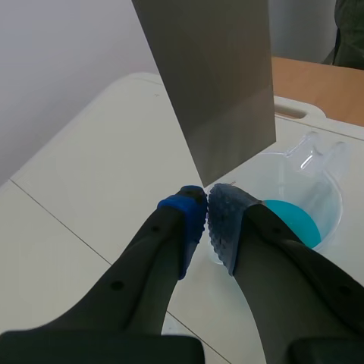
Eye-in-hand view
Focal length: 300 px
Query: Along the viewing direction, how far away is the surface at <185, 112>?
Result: Roughly 0.12 meters from the viewpoint.
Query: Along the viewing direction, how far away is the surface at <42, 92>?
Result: Roughly 0.60 meters from the viewpoint.
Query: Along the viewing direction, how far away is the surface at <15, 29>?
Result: Roughly 0.53 meters from the viewpoint.
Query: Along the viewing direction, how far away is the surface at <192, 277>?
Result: Roughly 0.29 meters from the viewpoint.
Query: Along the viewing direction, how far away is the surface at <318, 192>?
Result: Roughly 0.24 meters from the viewpoint.
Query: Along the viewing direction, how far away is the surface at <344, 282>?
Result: Roughly 0.07 meters from the viewpoint.
